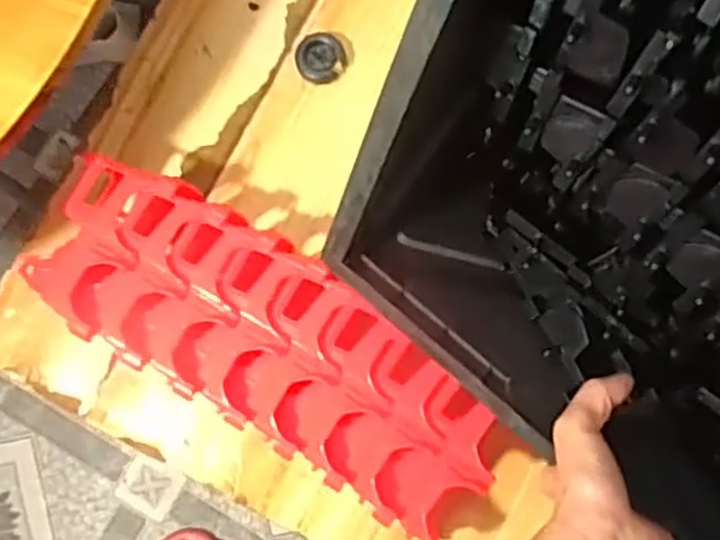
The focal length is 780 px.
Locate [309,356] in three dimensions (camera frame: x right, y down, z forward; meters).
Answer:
(-0.040, 0.069, 0.644)

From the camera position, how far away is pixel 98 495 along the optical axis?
4.086 ft

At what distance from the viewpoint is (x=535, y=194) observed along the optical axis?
1.701 feet

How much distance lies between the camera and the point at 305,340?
645 millimetres

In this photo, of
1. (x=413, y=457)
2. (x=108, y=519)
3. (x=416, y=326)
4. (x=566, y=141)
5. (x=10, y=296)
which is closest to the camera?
(x=566, y=141)

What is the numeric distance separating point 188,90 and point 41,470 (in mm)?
772

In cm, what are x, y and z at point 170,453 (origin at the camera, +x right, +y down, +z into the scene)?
(-16.6, 16.1, 71.5)

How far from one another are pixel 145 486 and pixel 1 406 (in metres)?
0.260

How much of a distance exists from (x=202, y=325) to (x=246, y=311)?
0.122 ft

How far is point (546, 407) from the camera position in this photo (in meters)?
0.502

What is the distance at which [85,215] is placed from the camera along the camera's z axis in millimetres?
670

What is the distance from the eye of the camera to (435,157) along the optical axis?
51.6 cm

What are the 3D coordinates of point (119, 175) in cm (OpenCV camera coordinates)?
(-20.3, -8.0, 67.5)

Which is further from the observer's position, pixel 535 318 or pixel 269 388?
pixel 269 388

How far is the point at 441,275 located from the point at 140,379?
1.034 ft

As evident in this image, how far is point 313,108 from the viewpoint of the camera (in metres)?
0.729

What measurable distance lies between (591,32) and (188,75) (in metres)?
0.477

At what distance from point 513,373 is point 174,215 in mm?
314

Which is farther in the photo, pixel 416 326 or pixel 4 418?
pixel 4 418

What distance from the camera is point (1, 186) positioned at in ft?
4.143

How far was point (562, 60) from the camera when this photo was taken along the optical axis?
391mm

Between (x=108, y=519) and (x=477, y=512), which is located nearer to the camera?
(x=477, y=512)

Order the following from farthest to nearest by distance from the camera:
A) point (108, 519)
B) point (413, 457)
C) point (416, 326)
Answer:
point (108, 519) > point (413, 457) > point (416, 326)
